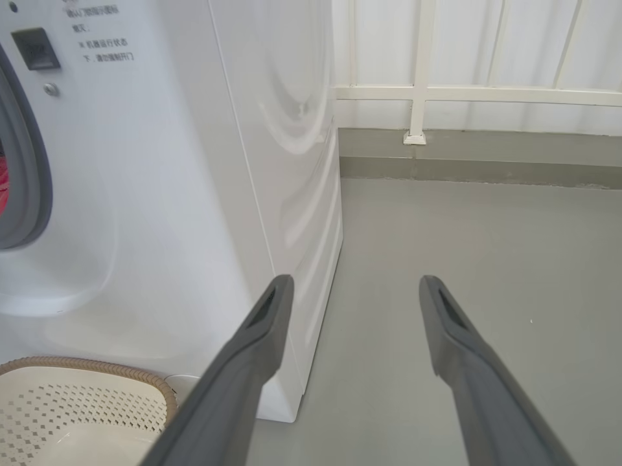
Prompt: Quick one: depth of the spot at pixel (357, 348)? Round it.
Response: 22 inches

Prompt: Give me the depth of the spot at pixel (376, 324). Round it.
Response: 23 inches

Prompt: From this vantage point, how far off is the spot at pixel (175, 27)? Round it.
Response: 7 inches

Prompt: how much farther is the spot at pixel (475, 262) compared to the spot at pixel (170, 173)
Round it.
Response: 19 inches

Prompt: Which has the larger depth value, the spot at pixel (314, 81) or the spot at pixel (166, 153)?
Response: The spot at pixel (314, 81)

